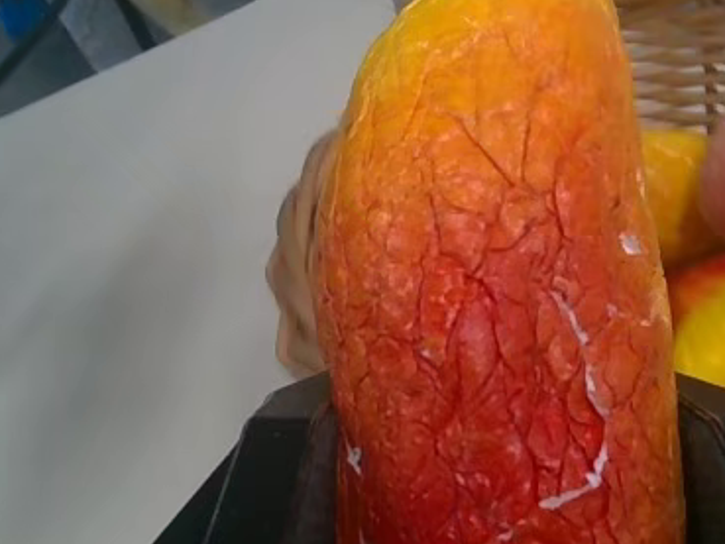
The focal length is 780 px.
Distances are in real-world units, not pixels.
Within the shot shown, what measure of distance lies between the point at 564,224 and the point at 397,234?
1.6 cm

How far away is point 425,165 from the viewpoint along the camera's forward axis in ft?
0.26

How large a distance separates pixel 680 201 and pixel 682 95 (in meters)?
0.05

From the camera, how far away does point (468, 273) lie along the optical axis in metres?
0.07

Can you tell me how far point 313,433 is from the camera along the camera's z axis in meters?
0.07

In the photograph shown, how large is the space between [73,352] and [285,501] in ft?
1.11

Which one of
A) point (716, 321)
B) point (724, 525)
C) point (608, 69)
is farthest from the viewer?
point (716, 321)

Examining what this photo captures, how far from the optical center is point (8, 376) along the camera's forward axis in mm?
380

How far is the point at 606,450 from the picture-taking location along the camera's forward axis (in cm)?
6.5

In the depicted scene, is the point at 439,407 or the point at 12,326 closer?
the point at 439,407

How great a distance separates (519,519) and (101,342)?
0.34m

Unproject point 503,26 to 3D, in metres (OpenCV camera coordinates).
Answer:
(0.016, -0.027, 0.086)

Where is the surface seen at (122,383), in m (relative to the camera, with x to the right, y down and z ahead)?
(-0.104, 0.049, 0.346)

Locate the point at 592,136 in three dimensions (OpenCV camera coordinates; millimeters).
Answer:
(24, -14, 80)

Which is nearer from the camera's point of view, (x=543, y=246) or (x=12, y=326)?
(x=543, y=246)

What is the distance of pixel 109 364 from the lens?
360mm

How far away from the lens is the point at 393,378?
7.2cm

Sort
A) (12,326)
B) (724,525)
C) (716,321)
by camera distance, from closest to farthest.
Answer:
(724,525)
(716,321)
(12,326)

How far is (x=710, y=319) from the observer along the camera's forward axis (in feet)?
0.61

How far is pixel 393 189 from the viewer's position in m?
0.08

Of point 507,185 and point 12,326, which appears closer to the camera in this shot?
point 507,185

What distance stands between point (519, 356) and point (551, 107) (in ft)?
0.09

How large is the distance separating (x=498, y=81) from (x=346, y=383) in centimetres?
3.5
